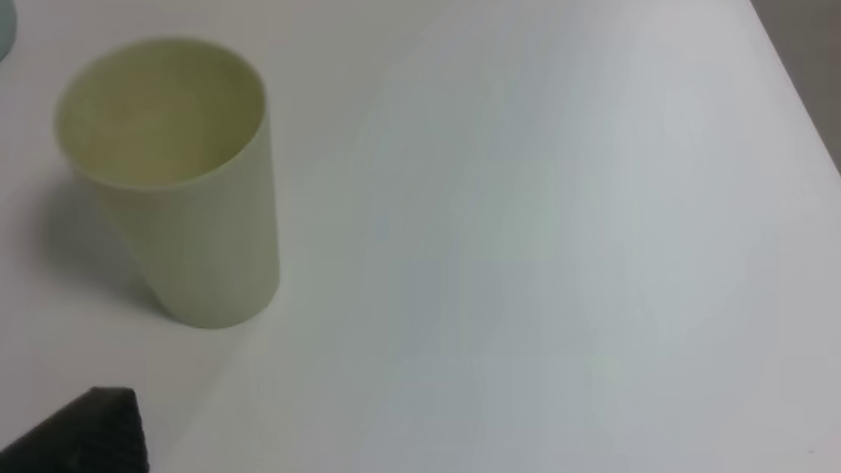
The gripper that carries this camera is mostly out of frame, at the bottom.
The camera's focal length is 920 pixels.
Prompt: Operator check: the cup at (160,126) left or right of TCP?
Response: Confirmed: left.

Prompt: Along the line the hand is pointing, how far ahead of the fingertips does the cup at (160,126) lie?
Response: I'd say 9.7 inches.

